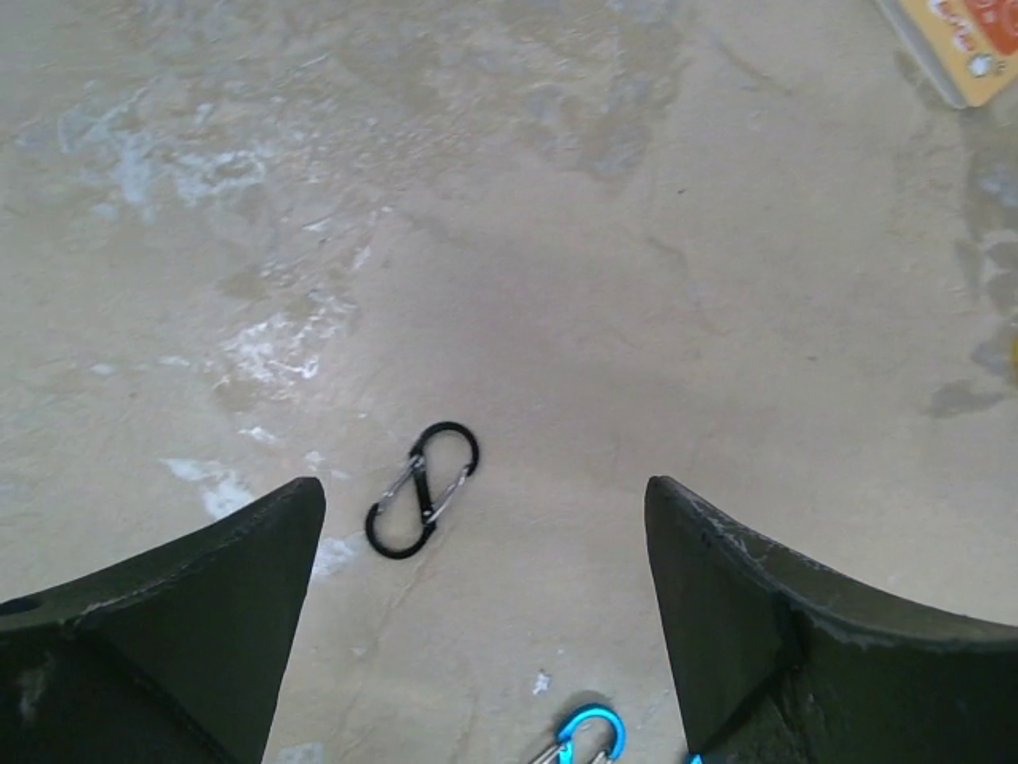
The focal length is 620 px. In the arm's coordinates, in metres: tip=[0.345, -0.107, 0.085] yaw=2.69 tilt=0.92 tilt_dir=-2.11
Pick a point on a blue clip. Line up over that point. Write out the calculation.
Blue clip: at (592, 712)
Where the gripper would land: (469, 475)
Error right in the image ≈ 0.043 m
Error up in the image ≈ -0.082 m
Image right, in the arm's axes = (cos(yaw), sin(yaw)) = (cos(2.69), sin(2.69)) = (-0.900, 0.436)
Image up, in the arm's axes = (-sin(yaw), cos(yaw)) = (-0.436, -0.900)
Move = error right × image right + error up × image up = 0.043 × (-0.900, 0.436) + (-0.082) × (-0.436, -0.900) = (-0.003, 0.093) m
Goal = tip + move = (0.345, -0.107) + (-0.003, 0.093) = (0.342, -0.014) m
Distance to move = √((-0.003)² + 0.093²) = 0.093 m
Lined up already (within 0.02 m)? 0.093 ≥ 0.02, so no
